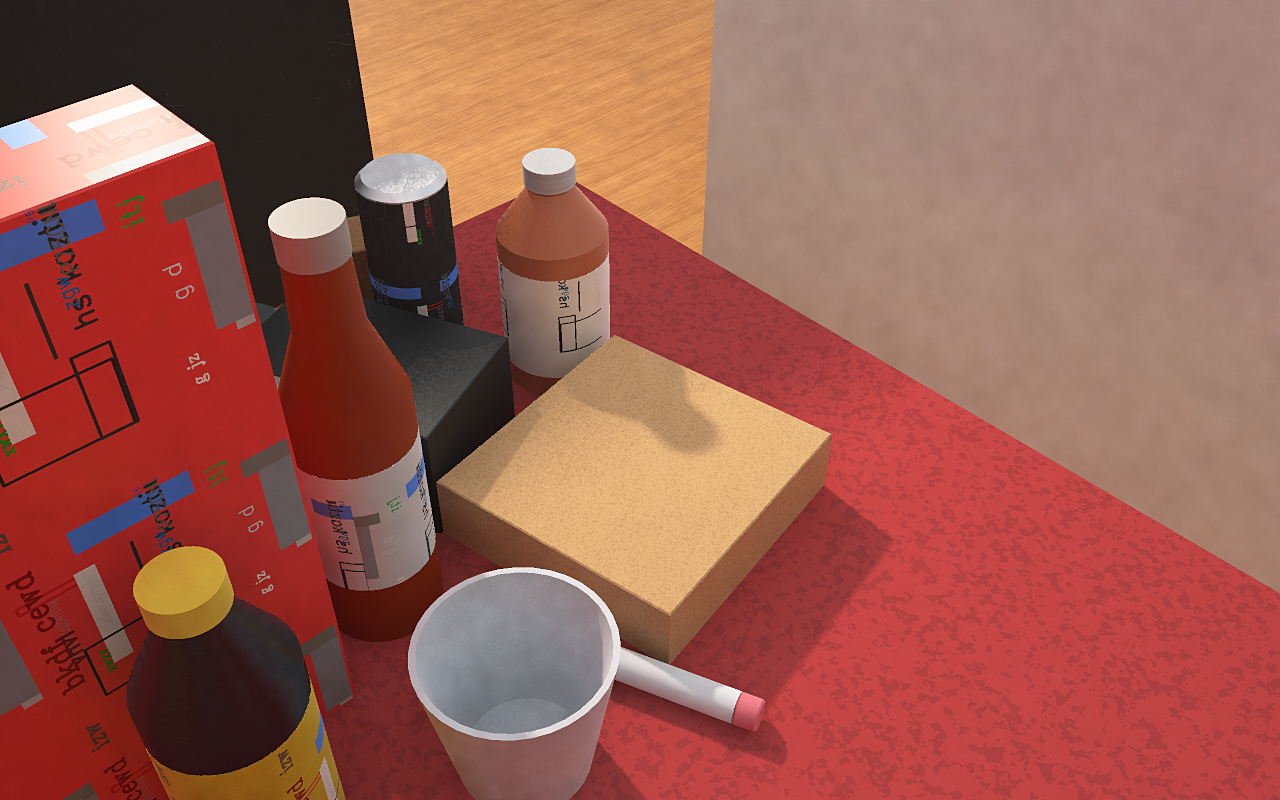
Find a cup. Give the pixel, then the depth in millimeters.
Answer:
(517,680), 560 millimeters

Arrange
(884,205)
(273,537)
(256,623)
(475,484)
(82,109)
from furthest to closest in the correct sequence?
(884,205)
(475,484)
(273,537)
(256,623)
(82,109)

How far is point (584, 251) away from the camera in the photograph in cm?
67.7

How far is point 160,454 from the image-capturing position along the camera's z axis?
1.377ft

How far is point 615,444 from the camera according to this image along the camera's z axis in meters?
0.65

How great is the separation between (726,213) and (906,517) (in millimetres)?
495

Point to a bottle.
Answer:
(352, 433)

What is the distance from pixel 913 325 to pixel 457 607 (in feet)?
1.88

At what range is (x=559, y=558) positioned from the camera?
0.59 meters

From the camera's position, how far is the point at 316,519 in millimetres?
544

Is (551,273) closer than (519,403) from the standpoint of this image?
Yes

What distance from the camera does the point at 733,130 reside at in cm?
103.4

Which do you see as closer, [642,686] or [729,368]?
[642,686]

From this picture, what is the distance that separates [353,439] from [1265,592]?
0.47 meters

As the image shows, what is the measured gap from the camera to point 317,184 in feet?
3.85

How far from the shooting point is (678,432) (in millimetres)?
655

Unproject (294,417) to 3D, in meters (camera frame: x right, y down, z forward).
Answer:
(-0.148, 0.007, 0.506)

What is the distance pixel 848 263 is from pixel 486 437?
443 mm

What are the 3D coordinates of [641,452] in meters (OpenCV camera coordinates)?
(0.001, 0.028, 0.642)
